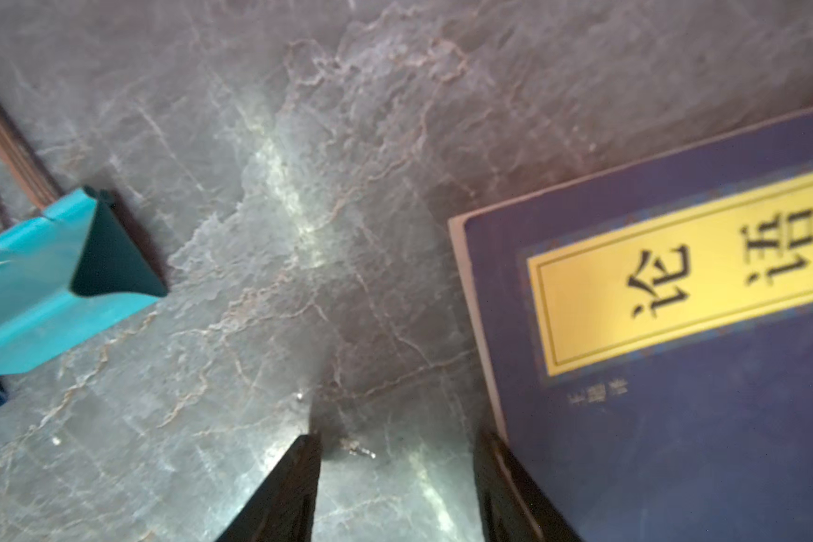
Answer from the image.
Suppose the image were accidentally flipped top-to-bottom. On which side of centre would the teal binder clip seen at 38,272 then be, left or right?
Left
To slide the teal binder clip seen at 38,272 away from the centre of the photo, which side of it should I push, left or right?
Right
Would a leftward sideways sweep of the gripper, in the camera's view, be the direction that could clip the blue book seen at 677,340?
No
